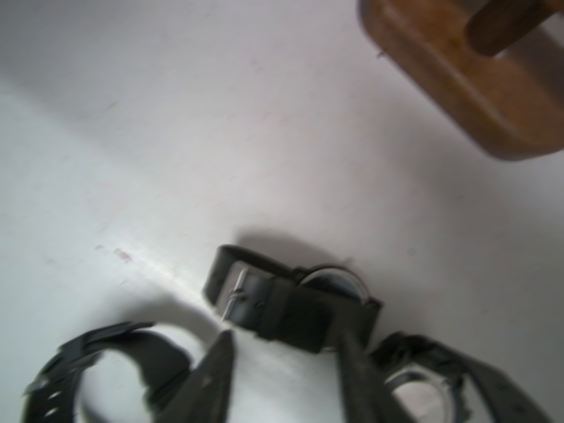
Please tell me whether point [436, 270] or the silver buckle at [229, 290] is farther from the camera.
point [436, 270]
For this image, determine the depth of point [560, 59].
11.3 cm
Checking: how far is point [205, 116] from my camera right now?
12.6 cm
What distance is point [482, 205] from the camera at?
12.9 cm
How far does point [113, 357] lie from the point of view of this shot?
12.3 cm
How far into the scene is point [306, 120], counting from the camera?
12.8 cm
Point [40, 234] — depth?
12.4 cm
